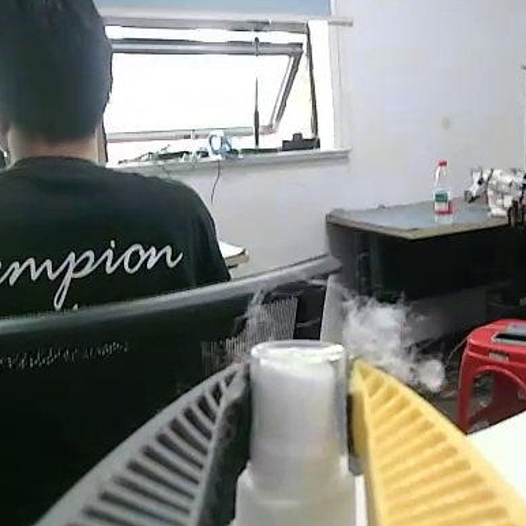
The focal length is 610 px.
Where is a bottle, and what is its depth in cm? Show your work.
Location: (443, 196)
Endpoints: (440, 161), (443, 224)
Size in the image = √((443 - 440)² + (224 - 161)²) = 63 px
Actual size ≈ 20.5 cm
Depth = focal length × actual size / size in the image = 610 × 20.5 / 63 = 198.5 cm
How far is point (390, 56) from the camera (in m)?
2.319
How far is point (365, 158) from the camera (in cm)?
233.0
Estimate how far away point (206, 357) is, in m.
0.547
